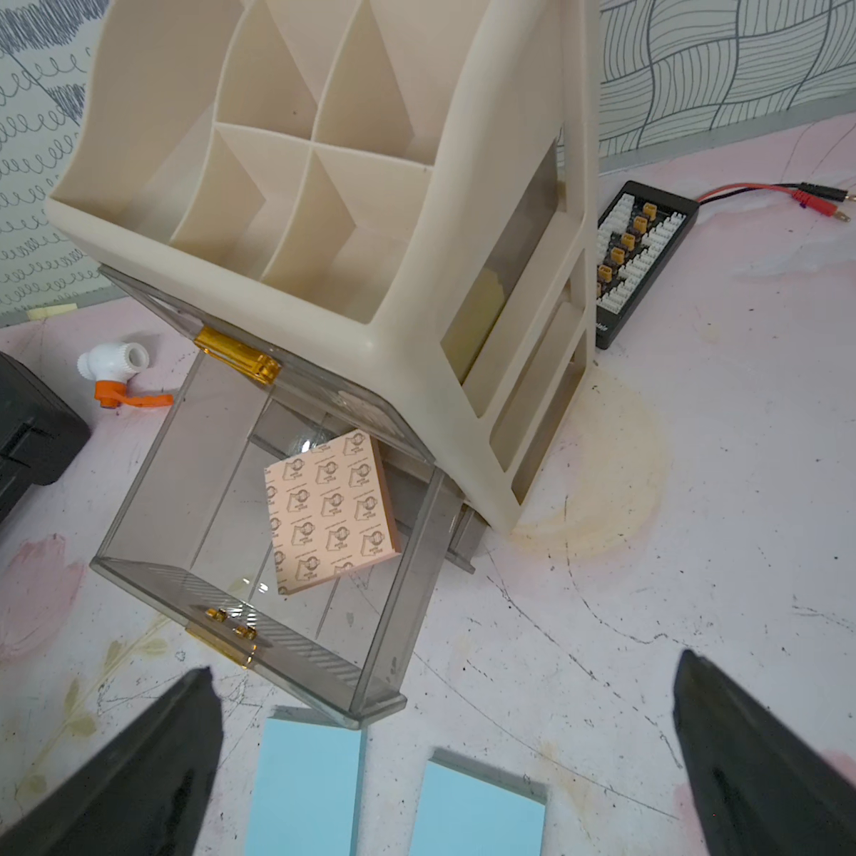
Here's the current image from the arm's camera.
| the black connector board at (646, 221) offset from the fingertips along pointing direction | 15 inches. |
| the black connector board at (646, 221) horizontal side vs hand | Right. |
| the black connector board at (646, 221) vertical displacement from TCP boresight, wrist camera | 2 inches up. |
